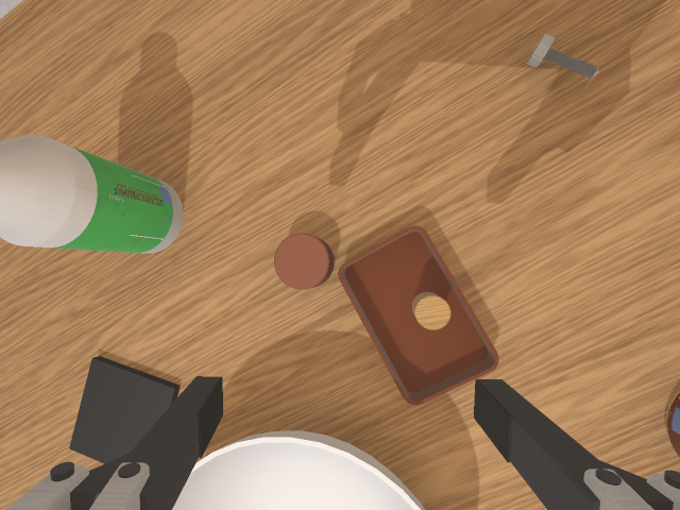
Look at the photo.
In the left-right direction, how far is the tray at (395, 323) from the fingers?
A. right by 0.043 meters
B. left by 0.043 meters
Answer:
A
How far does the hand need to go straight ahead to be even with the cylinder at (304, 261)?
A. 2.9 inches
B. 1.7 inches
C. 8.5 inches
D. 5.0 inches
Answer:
D
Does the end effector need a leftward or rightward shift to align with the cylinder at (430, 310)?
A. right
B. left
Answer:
A
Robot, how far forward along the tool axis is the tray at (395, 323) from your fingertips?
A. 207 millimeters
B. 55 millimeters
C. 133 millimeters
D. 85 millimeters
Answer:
C
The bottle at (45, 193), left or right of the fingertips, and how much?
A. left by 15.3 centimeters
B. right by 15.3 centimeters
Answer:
A
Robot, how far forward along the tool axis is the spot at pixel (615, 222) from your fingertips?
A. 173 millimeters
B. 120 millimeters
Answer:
B
